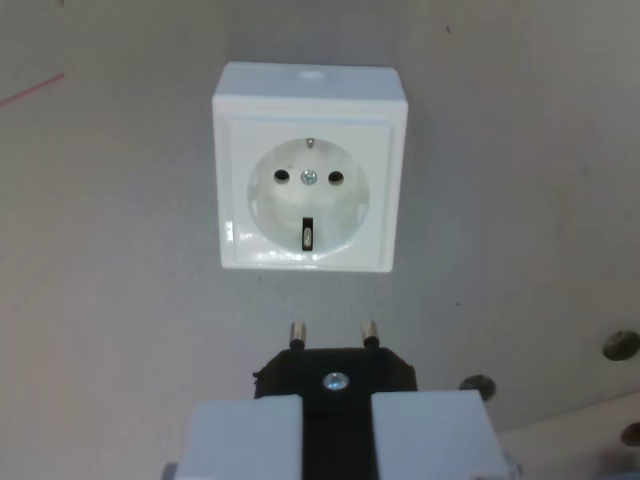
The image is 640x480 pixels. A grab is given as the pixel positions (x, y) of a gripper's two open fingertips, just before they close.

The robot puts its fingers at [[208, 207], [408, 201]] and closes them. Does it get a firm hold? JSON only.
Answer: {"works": true}

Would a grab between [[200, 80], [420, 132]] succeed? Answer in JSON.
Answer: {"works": true}

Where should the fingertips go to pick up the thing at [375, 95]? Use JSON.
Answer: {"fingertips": [[193, 160], [421, 163]]}

